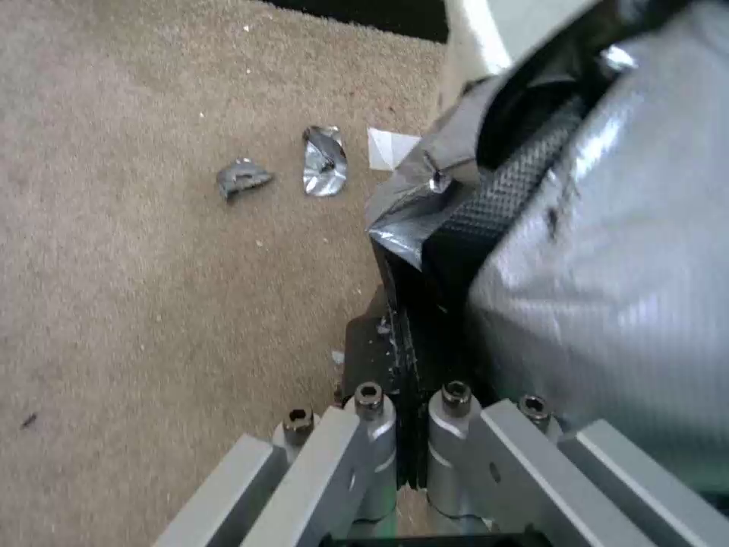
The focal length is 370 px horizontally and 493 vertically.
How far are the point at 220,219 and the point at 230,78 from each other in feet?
0.522

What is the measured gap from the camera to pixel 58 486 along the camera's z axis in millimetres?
280

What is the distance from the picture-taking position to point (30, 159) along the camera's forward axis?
369 mm

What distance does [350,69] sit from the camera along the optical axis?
1.665 feet

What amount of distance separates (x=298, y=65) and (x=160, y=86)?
0.556 feet

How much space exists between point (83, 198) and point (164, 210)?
78 mm

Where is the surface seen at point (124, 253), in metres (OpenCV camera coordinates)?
(-0.233, -0.018, 0.354)

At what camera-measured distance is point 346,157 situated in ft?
1.470

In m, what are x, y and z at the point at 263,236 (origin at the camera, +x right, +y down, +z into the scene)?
(-0.106, -0.033, 0.389)

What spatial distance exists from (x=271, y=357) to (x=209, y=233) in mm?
120

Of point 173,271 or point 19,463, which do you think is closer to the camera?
point 19,463

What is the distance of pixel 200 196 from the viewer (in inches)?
15.45

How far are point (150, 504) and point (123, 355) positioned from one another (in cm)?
9.9

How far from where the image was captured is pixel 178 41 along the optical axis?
0.464 meters

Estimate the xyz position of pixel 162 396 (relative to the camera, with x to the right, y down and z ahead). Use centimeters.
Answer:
(-17.4, 7.7, 31.6)

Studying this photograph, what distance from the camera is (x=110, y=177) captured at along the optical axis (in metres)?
0.380

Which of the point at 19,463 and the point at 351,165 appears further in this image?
the point at 351,165

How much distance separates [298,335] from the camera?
359 millimetres

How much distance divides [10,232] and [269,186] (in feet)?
0.786

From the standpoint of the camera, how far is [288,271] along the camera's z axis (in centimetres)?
38.0
